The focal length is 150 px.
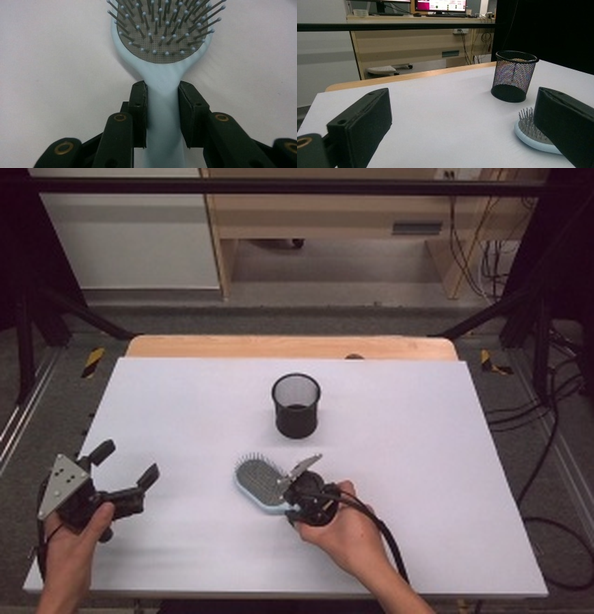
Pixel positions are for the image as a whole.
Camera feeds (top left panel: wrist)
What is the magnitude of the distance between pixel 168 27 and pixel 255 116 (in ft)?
0.29

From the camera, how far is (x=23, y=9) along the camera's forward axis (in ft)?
0.42

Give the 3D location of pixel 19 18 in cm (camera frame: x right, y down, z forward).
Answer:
(-10.8, -5.5, 12.7)

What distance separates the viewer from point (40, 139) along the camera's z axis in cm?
11.0

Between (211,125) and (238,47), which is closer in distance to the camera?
(211,125)

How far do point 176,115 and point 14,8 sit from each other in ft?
0.52

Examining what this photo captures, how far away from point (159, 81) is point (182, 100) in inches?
0.68

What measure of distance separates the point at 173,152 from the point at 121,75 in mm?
65

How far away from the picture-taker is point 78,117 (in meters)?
0.11

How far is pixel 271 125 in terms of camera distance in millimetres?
108

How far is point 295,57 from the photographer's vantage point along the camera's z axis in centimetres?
11.6

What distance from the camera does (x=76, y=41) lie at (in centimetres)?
12.2

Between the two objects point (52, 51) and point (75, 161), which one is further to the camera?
point (52, 51)

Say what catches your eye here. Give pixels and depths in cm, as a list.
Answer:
- hairbrush [165,45]: 9.1 cm

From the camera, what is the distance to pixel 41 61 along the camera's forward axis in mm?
120

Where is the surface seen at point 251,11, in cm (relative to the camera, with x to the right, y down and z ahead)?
(8.5, -5.9, 12.4)

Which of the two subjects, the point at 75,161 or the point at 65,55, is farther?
the point at 65,55

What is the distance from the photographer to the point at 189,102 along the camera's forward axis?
0.246ft
